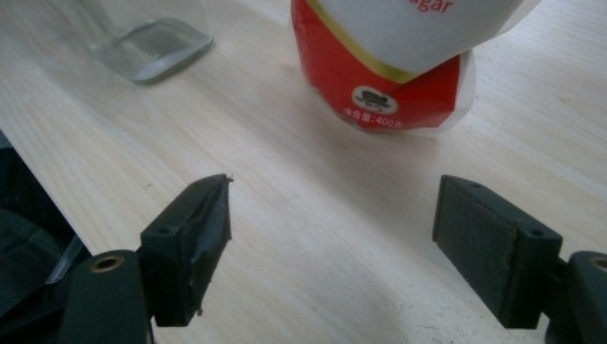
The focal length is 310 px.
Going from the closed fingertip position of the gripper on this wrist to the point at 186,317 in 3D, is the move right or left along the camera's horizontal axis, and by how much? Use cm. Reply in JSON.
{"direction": "left", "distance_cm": 3.4}

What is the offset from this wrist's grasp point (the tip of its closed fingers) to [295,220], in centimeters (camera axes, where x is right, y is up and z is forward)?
(-1.2, -1.7, 4.3)

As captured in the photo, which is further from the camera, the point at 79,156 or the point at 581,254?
the point at 79,156

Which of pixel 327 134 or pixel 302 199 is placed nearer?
pixel 302 199

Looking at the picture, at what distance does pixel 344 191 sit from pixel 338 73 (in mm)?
59

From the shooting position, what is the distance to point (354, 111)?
0.164m

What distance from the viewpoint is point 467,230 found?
84mm

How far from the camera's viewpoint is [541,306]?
6.9 cm

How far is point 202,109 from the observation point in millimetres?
198

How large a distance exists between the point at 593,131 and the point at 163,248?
0.780 ft

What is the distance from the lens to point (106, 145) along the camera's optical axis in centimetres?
18.4

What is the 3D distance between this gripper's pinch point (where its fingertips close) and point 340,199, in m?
0.050

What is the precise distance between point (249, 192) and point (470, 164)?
4.81 inches

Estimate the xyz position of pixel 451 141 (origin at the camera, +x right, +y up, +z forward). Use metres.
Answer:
(0.087, 0.018, 0.181)

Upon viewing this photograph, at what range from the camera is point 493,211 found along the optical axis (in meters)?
0.075

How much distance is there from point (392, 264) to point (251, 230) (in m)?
0.069

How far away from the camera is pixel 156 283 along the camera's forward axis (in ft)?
0.210

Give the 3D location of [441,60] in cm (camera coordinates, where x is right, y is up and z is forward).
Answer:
(5.5, 4.4, 12.3)

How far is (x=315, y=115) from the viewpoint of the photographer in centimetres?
19.3

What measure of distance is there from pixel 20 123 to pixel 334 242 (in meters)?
0.209

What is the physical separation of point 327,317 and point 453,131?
12.9 cm

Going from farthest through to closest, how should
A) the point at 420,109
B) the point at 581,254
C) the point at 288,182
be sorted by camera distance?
the point at 288,182 > the point at 420,109 > the point at 581,254

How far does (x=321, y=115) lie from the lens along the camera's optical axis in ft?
0.634

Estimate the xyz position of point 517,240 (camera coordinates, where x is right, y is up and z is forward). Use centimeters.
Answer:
(4.7, -1.5, 6.8)

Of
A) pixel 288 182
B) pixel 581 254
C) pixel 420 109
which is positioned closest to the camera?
pixel 581 254

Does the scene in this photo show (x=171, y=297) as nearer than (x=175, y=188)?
Yes

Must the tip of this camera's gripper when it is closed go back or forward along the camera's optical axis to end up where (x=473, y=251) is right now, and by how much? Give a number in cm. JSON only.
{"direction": "back", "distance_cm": 3.1}
